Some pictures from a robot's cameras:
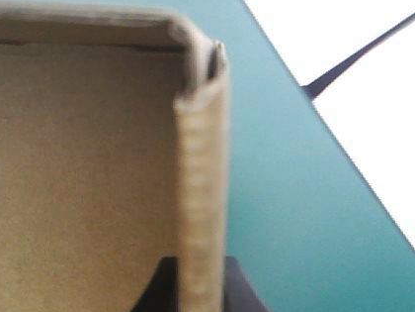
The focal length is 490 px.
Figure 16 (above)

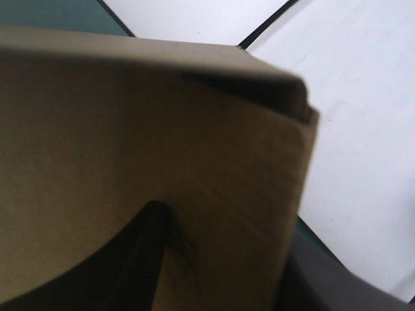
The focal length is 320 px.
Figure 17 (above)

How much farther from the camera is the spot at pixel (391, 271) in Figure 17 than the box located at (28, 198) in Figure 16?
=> 4.3 inches
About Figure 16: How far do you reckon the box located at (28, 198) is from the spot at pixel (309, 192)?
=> approximately 6.7 inches
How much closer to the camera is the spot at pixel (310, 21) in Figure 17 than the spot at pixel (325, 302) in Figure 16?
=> 1.6 inches
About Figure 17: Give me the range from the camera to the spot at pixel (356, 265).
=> approximately 10.2 inches
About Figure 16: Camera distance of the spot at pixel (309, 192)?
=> approximately 11.0 inches
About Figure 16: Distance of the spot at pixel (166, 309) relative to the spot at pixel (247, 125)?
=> approximately 7.6 inches
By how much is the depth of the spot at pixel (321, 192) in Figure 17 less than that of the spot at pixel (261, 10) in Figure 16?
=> 1.6 inches
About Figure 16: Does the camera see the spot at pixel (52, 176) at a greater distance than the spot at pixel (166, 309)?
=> yes
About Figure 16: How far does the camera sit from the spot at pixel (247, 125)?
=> approximately 10.9 inches
